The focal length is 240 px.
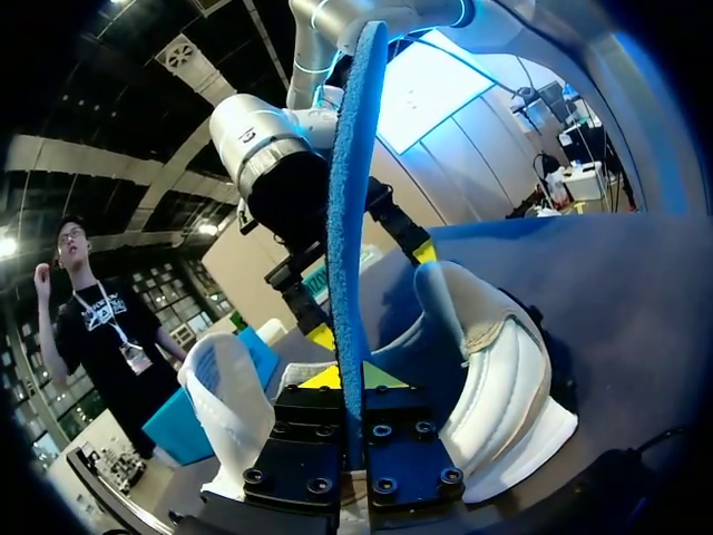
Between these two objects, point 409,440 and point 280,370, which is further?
point 280,370

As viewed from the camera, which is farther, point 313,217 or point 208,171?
point 208,171

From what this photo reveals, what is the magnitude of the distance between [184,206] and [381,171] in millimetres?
7159

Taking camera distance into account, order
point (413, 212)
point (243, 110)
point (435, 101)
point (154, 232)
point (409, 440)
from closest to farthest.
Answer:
point (409, 440), point (243, 110), point (435, 101), point (413, 212), point (154, 232)

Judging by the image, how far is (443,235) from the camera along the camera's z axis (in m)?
0.594

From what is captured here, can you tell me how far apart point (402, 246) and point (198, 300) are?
800.5 cm

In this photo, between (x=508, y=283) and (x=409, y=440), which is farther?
(x=508, y=283)

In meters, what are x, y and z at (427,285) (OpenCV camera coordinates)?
(0.034, 0.006, 0.106)

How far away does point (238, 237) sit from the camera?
2.323 meters

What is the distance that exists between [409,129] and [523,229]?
63.95 inches

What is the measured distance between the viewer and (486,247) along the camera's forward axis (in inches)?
13.91

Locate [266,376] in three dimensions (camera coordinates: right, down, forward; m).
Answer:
(-0.229, 0.269, 0.543)

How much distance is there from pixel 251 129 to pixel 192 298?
8.038 meters

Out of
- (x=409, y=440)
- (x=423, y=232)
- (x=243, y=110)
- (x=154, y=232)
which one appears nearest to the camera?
(x=409, y=440)

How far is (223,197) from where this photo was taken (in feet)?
20.735

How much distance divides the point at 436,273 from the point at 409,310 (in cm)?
28.8

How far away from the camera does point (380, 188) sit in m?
0.188

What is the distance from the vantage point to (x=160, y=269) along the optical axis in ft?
20.253

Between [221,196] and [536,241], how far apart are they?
788.6cm

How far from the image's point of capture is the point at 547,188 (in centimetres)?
154.5

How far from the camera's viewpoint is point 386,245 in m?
2.071

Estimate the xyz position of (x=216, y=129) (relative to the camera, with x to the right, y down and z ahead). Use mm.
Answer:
(-182, -189, 229)

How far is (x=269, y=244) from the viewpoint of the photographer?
7.655ft
